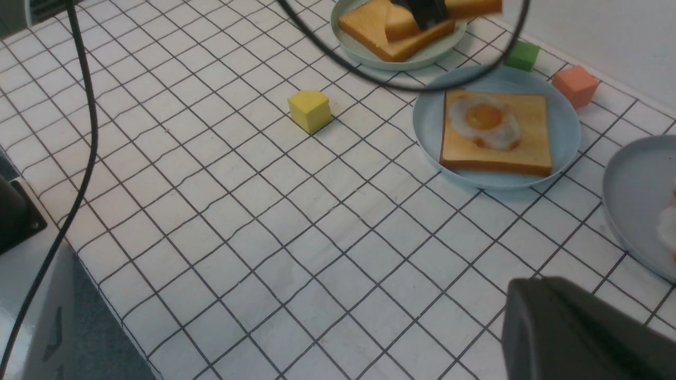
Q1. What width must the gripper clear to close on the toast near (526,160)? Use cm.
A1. 11.3 cm.

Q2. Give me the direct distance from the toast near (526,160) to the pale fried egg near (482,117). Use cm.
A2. 7.0 cm.

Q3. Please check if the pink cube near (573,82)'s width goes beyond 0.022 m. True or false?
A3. True.

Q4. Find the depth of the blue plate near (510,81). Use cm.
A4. 60.0 cm.

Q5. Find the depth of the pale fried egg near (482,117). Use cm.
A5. 54.3 cm.

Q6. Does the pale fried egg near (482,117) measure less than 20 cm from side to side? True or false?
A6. True.

